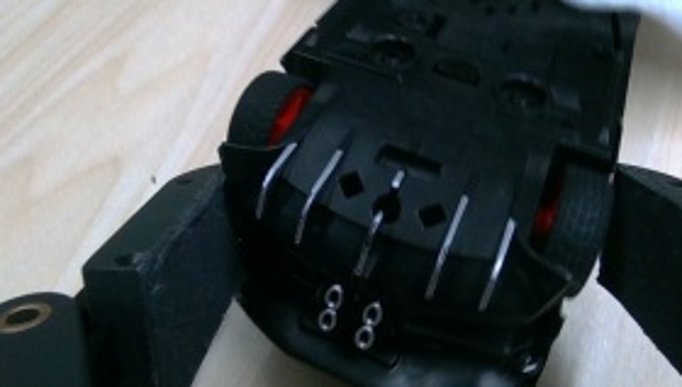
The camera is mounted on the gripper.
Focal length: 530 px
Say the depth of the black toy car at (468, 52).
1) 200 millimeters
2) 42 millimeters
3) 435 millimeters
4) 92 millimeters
4

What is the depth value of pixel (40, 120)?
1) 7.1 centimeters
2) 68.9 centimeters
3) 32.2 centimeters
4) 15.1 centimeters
4

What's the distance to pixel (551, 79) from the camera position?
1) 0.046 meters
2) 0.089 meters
2

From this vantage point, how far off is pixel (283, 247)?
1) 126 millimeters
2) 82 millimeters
2

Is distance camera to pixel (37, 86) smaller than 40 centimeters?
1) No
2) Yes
2

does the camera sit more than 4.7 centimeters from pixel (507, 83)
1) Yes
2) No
1

